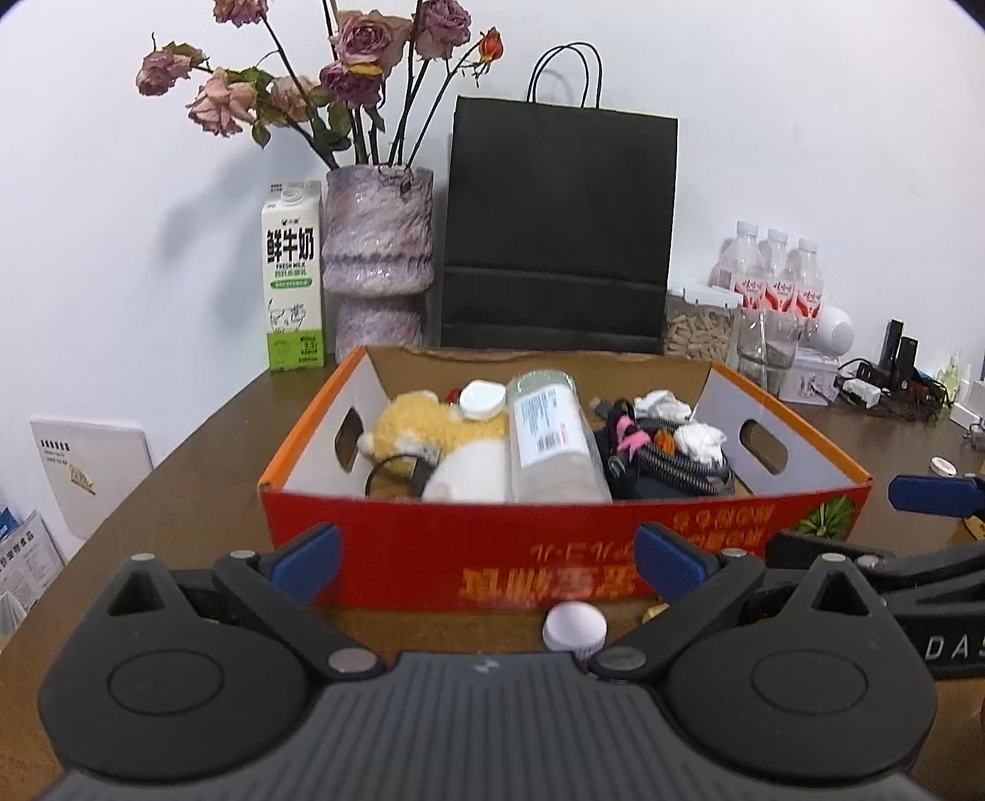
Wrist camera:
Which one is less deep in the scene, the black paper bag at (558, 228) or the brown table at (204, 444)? the brown table
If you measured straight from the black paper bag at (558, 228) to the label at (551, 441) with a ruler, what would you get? 33 cm
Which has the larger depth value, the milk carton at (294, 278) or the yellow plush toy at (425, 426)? the milk carton
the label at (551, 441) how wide 4 cm
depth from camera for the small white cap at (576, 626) 20 cm
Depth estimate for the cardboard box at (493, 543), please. 19 cm
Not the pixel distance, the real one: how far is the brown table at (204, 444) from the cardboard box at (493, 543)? 31 cm
